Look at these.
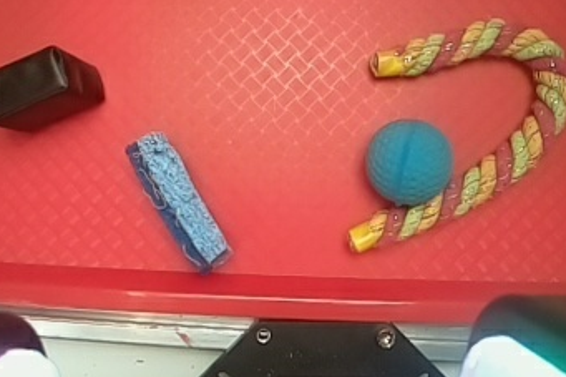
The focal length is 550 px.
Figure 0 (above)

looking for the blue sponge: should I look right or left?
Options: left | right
left
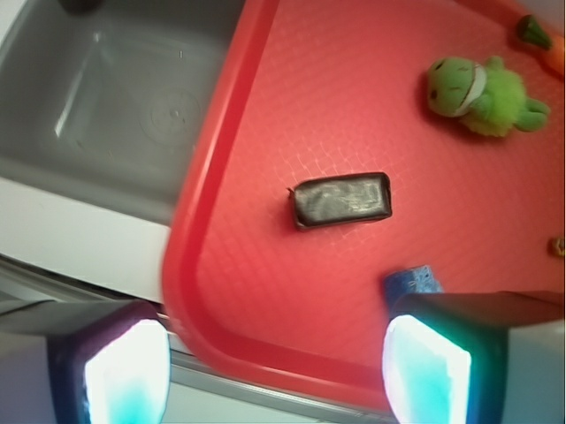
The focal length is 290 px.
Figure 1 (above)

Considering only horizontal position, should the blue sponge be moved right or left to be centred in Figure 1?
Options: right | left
left
